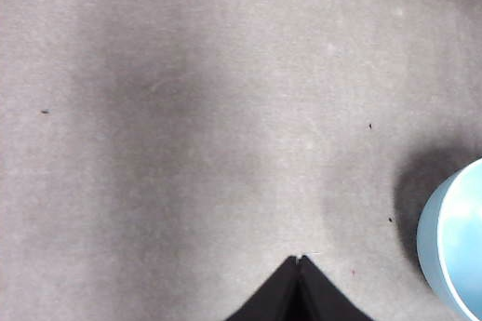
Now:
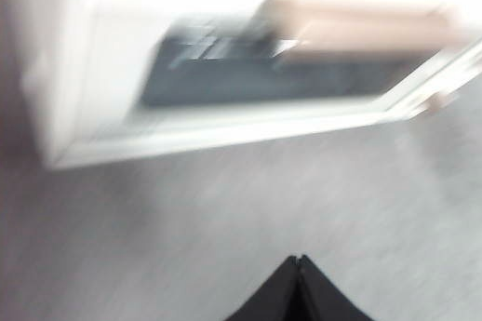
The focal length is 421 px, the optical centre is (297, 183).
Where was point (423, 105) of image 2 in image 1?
out of view
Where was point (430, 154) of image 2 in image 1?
out of view
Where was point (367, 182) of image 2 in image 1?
out of view
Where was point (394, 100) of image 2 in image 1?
out of view
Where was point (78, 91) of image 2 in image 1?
out of view
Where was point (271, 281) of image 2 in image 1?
on the gripper
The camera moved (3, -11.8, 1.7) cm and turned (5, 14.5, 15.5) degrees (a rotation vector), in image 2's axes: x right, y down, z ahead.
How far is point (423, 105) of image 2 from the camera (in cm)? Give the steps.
Same point in image 1: out of view, so can't triangulate
Depth by eye ≈ 42.5 cm
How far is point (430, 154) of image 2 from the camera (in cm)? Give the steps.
Same point in image 1: out of view, so can't triangulate
Depth by eye ≈ 49.4 cm
